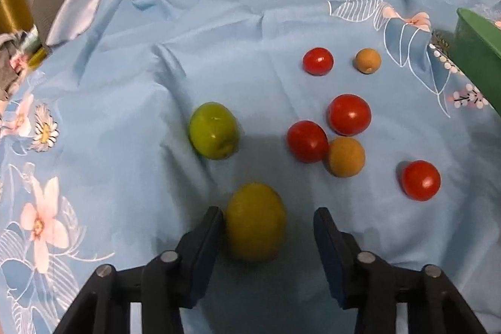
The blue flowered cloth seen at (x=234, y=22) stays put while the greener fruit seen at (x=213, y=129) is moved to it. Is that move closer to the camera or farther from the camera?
Farther.
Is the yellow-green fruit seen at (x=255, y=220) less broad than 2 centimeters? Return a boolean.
False
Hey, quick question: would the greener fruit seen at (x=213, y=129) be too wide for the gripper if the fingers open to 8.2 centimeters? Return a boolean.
False
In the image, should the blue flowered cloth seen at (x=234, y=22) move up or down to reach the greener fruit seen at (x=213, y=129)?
Down.
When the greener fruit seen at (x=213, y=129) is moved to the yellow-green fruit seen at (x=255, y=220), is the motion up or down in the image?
Down.
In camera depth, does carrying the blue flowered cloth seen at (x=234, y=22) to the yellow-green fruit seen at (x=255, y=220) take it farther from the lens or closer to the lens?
Closer.
